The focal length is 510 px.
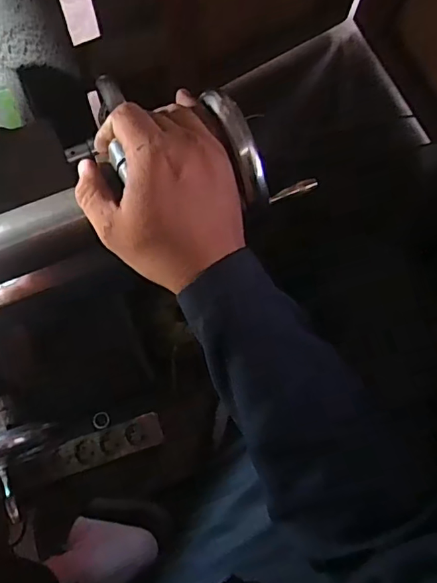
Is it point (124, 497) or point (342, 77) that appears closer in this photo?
point (124, 497)

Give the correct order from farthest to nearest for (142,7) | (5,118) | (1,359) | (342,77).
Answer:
(342,77) → (1,359) → (142,7) → (5,118)

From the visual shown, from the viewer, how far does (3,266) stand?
363 mm

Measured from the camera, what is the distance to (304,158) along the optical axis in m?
1.404

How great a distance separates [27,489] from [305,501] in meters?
0.622

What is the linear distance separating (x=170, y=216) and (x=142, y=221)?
0.017 m

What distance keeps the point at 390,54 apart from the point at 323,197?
0.379 m

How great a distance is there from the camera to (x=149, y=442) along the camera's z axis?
86.1 centimetres

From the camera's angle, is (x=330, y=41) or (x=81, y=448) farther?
(x=330, y=41)

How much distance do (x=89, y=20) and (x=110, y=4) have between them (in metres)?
0.039

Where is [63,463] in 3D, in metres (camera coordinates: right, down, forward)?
(-0.262, 0.289, 0.842)

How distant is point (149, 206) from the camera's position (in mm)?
306

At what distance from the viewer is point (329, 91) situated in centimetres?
130.7

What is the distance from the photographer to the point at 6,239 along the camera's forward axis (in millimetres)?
356

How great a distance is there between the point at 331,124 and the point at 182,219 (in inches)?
44.42

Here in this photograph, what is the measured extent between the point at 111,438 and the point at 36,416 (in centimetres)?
13.2

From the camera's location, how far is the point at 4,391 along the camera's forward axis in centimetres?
82.2

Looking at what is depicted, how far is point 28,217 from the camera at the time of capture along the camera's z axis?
1.178ft

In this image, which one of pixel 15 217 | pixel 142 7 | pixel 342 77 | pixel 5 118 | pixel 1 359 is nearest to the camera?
pixel 15 217

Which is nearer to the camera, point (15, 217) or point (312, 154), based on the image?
point (15, 217)

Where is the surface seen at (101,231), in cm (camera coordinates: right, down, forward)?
(-7.7, -3.9, 32.5)

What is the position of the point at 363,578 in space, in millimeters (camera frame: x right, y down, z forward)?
(92, 184, 336)

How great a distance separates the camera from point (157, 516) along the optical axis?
2.724 ft
